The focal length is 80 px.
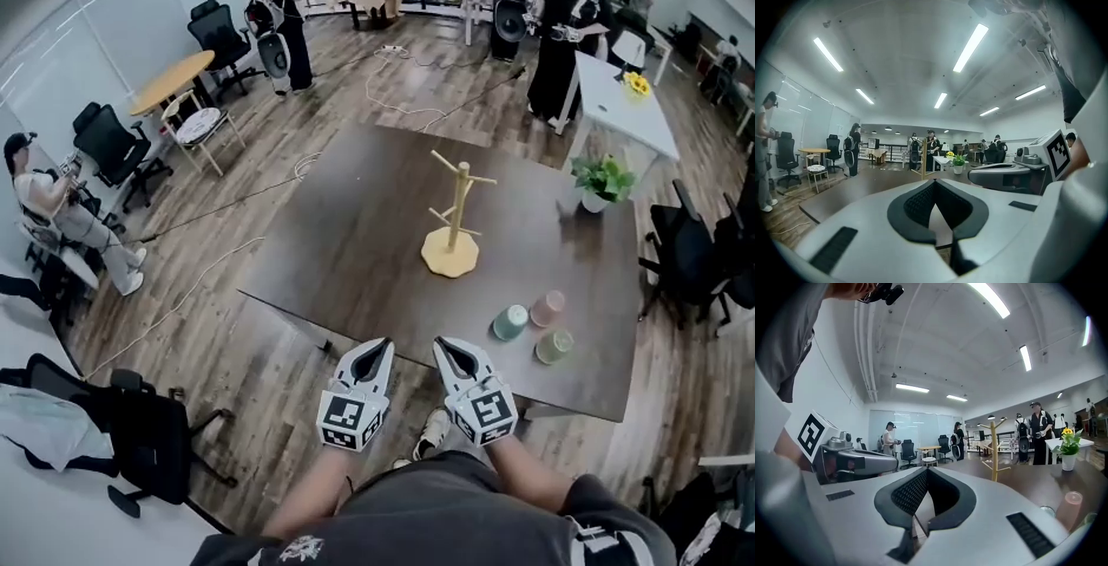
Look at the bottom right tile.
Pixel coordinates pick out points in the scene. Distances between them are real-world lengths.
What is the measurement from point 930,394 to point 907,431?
2.405m

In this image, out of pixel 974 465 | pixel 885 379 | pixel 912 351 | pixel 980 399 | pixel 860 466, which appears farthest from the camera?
pixel 980 399

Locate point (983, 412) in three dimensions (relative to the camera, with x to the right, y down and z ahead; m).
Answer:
(3.005, -0.716, 4.120)

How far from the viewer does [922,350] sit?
6.943 feet

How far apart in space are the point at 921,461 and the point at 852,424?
2967mm

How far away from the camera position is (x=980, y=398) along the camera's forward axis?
4.154 m

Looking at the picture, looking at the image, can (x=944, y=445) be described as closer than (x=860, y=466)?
No

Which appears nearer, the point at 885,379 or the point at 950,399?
the point at 885,379

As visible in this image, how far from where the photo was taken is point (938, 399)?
4.640m

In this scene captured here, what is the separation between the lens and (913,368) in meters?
2.854

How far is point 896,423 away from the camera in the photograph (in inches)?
135.50

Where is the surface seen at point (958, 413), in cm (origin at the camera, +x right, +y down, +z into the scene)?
(189.7, -76.4, 519.6)

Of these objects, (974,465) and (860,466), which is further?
(974,465)

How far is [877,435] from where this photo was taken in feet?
9.935

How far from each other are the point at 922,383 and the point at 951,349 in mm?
1928

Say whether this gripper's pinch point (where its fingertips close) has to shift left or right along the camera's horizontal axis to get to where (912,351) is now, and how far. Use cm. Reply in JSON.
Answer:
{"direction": "left", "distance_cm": 52.2}

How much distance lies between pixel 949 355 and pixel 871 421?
3.830 meters

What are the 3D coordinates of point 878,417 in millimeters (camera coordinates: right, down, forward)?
(-2146, -307, 3148)

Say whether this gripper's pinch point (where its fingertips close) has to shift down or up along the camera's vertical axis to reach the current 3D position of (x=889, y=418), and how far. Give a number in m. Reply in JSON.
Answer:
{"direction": "up", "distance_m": 0.344}

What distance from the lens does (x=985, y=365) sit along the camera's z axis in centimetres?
251.3

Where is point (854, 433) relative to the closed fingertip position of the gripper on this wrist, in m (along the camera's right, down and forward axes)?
(-2.336, 0.216, 1.937)

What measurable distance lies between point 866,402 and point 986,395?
585.1 cm

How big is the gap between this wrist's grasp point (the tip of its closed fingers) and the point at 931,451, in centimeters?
332.8

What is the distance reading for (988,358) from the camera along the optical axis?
2190 millimetres

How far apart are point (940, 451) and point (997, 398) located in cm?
387.1

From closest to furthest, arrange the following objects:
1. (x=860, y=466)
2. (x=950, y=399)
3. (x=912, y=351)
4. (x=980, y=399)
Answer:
1. (x=860, y=466)
2. (x=912, y=351)
3. (x=980, y=399)
4. (x=950, y=399)

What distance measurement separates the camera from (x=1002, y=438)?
143.36 inches
